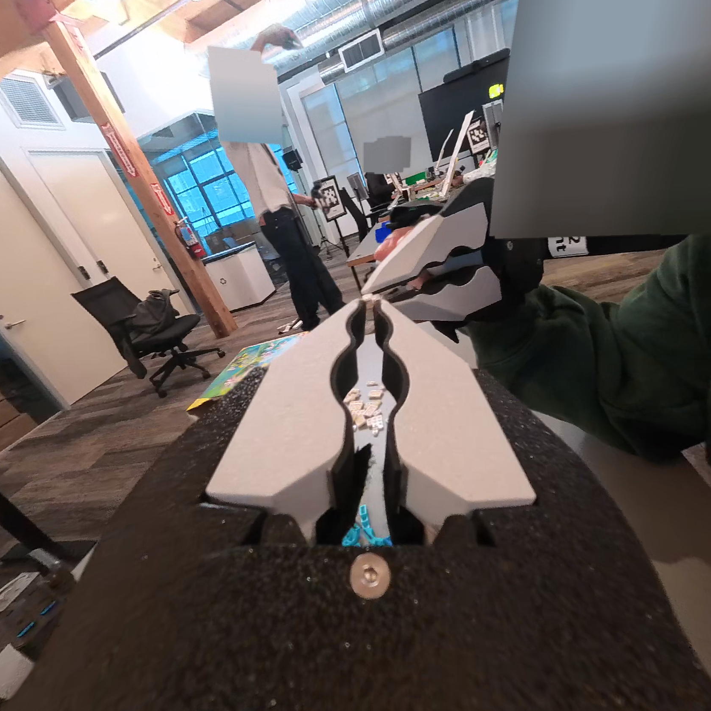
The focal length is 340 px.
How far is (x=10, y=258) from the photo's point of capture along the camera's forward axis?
130.38 inches

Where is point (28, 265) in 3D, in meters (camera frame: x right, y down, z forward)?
(-3.204, -0.899, 3.442)

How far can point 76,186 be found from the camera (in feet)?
13.03

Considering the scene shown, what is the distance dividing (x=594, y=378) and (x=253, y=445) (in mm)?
351

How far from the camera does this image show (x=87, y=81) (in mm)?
2822

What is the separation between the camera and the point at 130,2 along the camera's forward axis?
11.020ft

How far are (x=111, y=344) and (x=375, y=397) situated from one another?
4.47m

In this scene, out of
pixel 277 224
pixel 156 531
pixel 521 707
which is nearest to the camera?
pixel 521 707

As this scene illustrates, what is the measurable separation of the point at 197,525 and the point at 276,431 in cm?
2.3

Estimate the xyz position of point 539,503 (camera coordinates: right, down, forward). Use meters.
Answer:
(0.034, 0.027, 0.064)

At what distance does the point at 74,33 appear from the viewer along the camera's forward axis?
2.77 meters

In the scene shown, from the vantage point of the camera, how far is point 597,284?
2.07 metres

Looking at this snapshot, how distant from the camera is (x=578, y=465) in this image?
0.228 ft

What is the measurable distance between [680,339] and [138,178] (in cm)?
403.8

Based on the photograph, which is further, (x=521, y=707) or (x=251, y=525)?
(x=251, y=525)

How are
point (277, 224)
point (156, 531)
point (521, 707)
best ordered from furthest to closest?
point (277, 224)
point (156, 531)
point (521, 707)

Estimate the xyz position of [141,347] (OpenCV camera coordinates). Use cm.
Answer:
(-171.6, -7.1, 282.8)

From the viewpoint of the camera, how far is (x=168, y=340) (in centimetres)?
284.5

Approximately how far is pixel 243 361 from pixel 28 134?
475.6 cm

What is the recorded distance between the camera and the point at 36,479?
2.40 metres

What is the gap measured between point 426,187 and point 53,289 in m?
4.08

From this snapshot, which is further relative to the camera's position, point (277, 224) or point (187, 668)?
point (277, 224)
